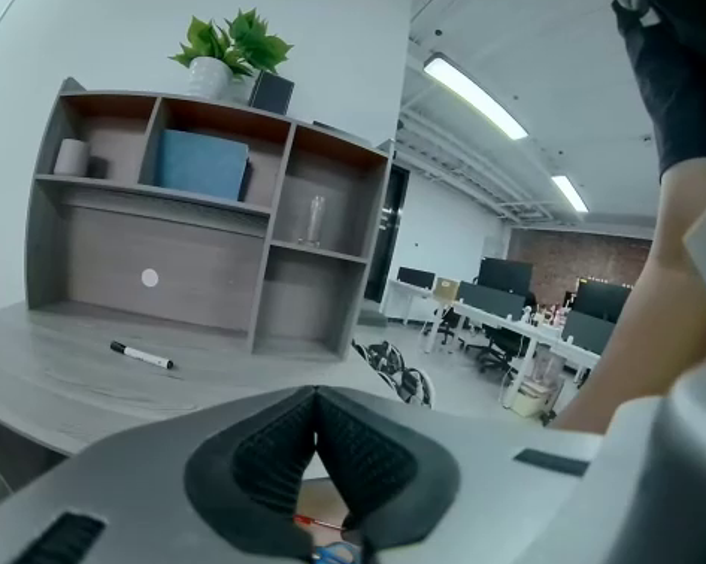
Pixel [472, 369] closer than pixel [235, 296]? Nope.
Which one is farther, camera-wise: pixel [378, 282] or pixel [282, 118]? Pixel [378, 282].
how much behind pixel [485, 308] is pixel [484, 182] 1.35 metres.
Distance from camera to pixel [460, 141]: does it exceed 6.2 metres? Nope.
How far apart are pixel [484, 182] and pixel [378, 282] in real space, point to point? 2.62 metres.
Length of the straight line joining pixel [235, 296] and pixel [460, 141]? 3.34 metres.
